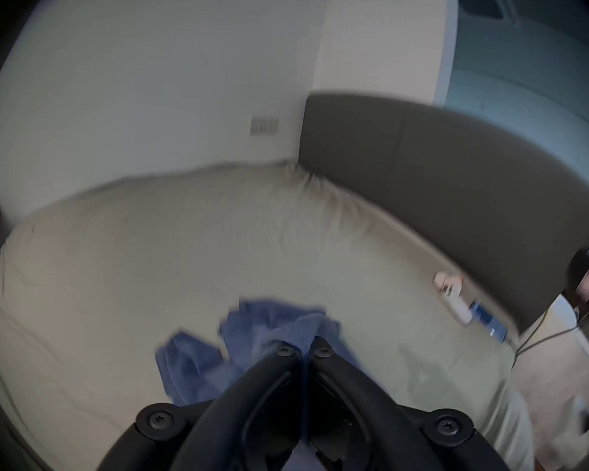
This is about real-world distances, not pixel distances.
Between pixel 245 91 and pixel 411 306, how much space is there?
1.237 metres

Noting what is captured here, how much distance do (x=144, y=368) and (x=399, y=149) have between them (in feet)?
3.040

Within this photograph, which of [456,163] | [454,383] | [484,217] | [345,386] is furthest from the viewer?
[456,163]

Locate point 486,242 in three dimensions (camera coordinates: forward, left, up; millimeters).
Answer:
(432, -570, -12)

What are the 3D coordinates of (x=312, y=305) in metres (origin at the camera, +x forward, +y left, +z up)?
(0.396, -0.036, -0.139)

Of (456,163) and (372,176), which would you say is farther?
(372,176)

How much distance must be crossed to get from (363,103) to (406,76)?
0.745ft

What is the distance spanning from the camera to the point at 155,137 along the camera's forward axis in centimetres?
85.6

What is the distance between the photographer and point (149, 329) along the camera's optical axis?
0.940ft

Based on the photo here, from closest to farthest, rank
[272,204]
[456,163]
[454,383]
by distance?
[454,383] → [456,163] → [272,204]

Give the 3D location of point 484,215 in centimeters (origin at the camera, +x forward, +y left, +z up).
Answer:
(43.2, -55.4, 6.8)

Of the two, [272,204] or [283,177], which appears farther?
[283,177]

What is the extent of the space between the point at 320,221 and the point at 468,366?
598mm

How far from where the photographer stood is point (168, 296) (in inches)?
14.05

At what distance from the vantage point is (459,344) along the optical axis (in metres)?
0.317

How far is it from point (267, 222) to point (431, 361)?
57.1 centimetres

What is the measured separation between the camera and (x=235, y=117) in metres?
1.015

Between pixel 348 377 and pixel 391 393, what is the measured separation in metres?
0.305

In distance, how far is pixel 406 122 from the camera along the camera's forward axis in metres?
0.598

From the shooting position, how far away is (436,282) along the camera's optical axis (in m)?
0.478

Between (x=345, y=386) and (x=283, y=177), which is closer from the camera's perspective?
(x=345, y=386)

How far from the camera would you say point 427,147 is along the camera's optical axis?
0.556 m

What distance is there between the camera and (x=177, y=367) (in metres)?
0.234
